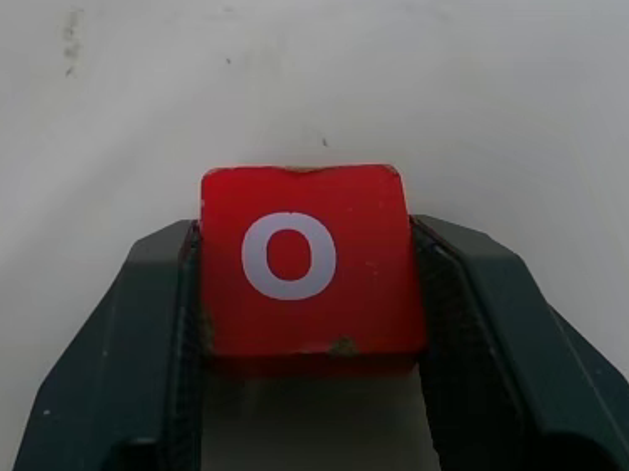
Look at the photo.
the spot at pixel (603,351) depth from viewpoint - 0.101 metres
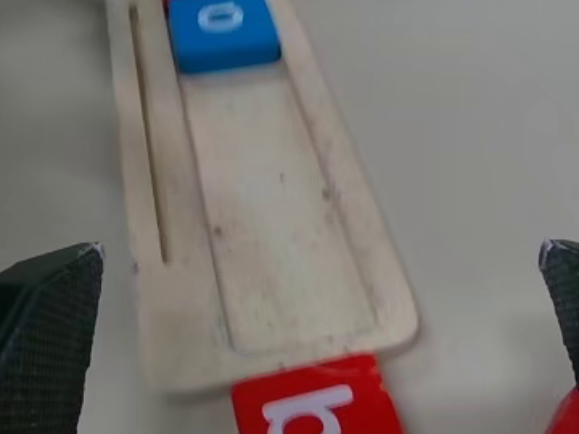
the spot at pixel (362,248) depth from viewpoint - 0.147 metres
